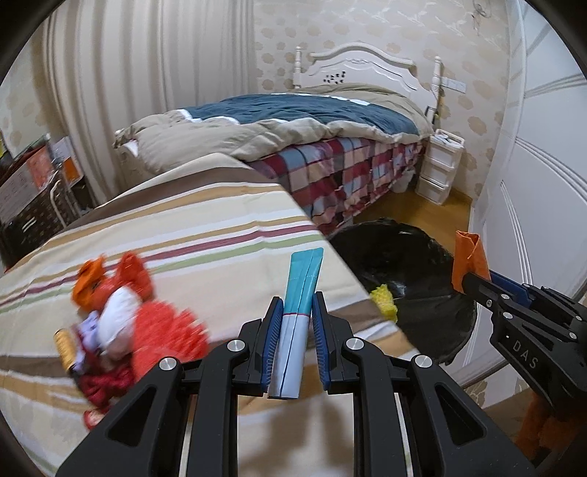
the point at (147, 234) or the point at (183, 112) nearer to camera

the point at (147, 234)

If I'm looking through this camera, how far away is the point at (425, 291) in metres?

roughly 0.368 m

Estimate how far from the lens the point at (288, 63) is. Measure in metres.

roughly 1.948 m

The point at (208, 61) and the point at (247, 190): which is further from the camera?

the point at (208, 61)

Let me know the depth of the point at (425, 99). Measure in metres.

roughly 1.371 m

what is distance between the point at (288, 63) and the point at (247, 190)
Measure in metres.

roughly 2.581 m

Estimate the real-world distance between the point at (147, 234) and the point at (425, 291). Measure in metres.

roughly 0.471 m

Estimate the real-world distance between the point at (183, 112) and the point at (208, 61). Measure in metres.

roughly 1.260 m

